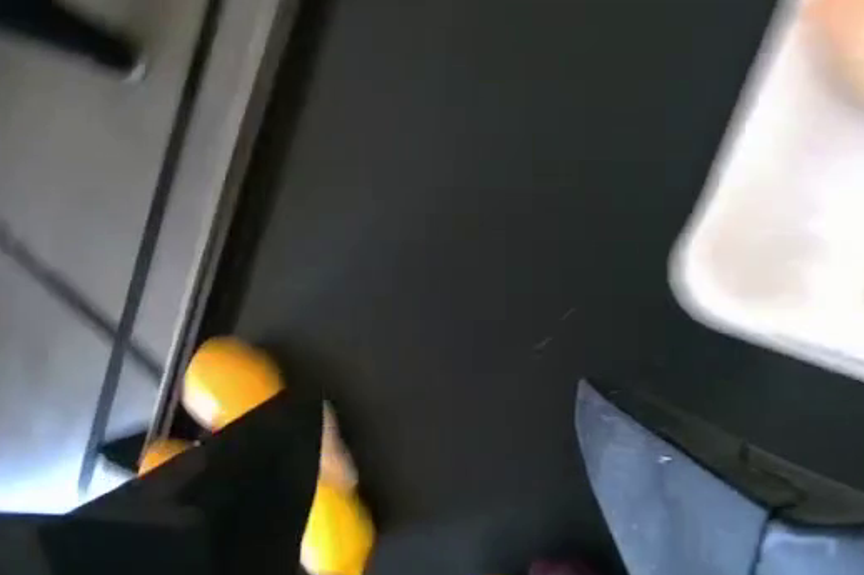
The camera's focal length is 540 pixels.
If this photo were printed on thin paper and viewed from the front, which side would the lemon be on, left or right?
Answer: left
Measuring the lemon's sideways offset from the gripper along the camera's right-to-left axis, is it negative or positive?
Answer: positive
